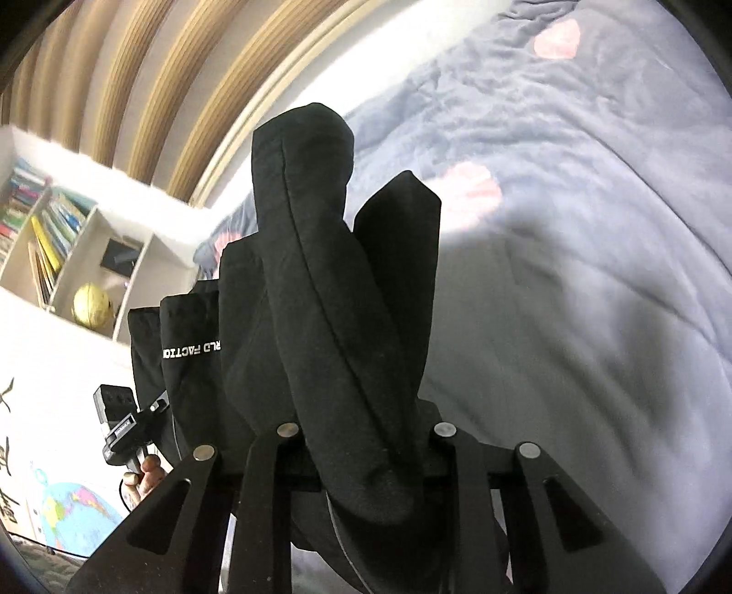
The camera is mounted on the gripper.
Find out if the gray blanket at (595, 283) is farther than 10 cm from the camera
Return JSON.
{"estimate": true}
Is pixel (219, 237) more than 62 cm from where the picture was taken? Return JSON.
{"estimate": true}
How far apart, point to point, are pixel (368, 402) and the gray blanket at (595, 283), in centimetres? Return JSON.
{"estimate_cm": 29.4}
From where this photo was taken, how far away is pixel (368, 402), in centimetres? Return JSON.
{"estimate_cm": 7.3}
Please report the distance between the lens and pixel (175, 345). (in centimetres) Return JSON.
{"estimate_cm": 22.7}
Tell me how much more distant pixel (239, 186) is than pixel (138, 348). (in centimetres) Return JSON.
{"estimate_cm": 61.7}
I'd like the distance from the camera to pixel (239, 179). (in centimetres) Return JSON.
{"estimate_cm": 91.3}
How far does pixel (217, 169) lie from the point of view of this shot, in centimetres? Return JSON.
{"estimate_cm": 81.6}
